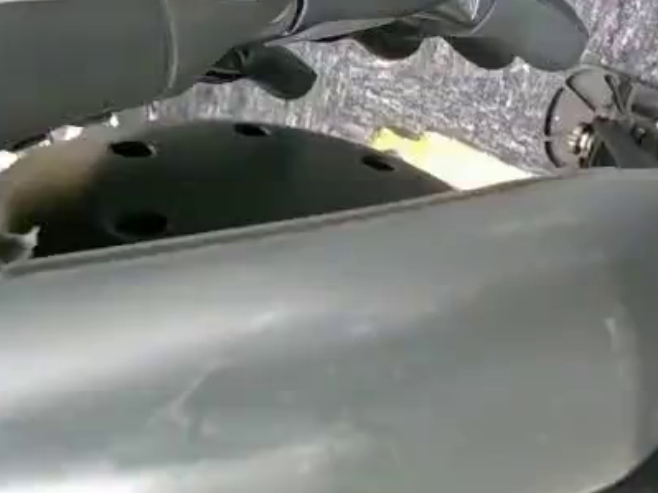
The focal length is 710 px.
Prompt: From this vantage point, how far off is the spot at (475,103) in centimeters? A rough figure will do. Leave out the unit.
Response: 65

Prompt: how far between the spot at (447,129) and the spot at (436,73)
In centimeters, please. A rough figure will do. Leave out the unit.
Response: 5

Prompt: Compared with the spot at (601,147), is the spot at (447,129) farther from the camera? Return a boolean.
Response: True

Prompt: Could you estimate how far the spot at (462,131) is from the camera in centimeters? A rough figure will do. Leave out the unit.
Response: 67

Prompt: Please tell me the depth of the spot at (441,61) as seen from the camera. In centimeters, please. A rough figure will do. Leave out the unit.
Response: 66

Prompt: Let me know the depth of the spot at (490,114). In centimeters, please. A rough figure will do. Leave out the unit.
Response: 64

